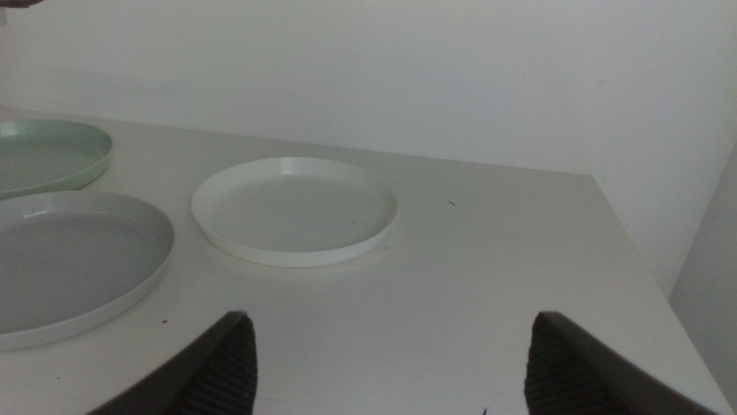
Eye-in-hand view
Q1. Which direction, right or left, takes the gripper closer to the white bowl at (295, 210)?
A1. left

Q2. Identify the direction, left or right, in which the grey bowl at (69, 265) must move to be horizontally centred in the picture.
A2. right

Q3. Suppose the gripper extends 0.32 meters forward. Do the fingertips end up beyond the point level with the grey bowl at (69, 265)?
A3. yes

